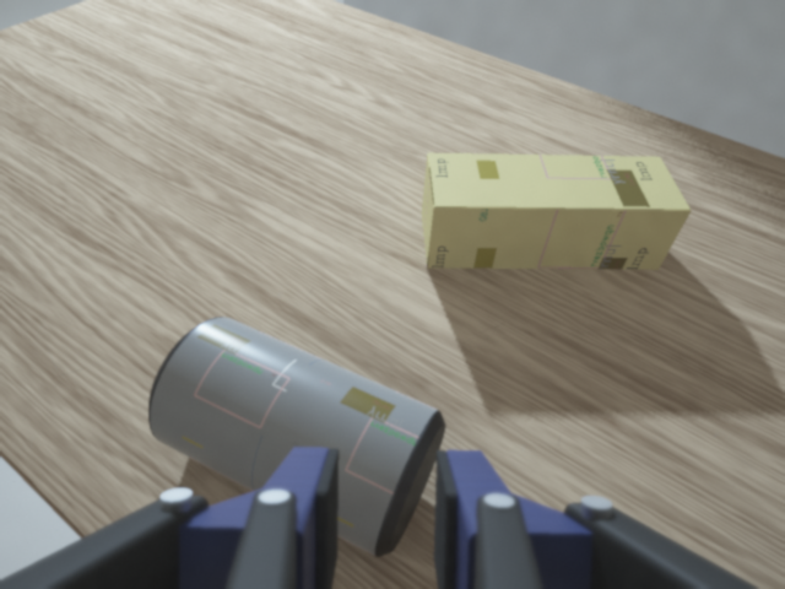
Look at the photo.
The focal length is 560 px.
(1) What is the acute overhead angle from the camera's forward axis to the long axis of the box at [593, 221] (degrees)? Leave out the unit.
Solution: 86
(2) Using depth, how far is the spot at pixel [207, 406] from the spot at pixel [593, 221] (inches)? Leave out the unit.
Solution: 9.8
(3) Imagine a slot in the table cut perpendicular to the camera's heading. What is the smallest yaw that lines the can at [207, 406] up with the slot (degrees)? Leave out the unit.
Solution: 26
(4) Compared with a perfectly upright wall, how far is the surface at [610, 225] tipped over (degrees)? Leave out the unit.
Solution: 0
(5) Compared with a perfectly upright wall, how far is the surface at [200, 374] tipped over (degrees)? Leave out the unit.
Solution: 72
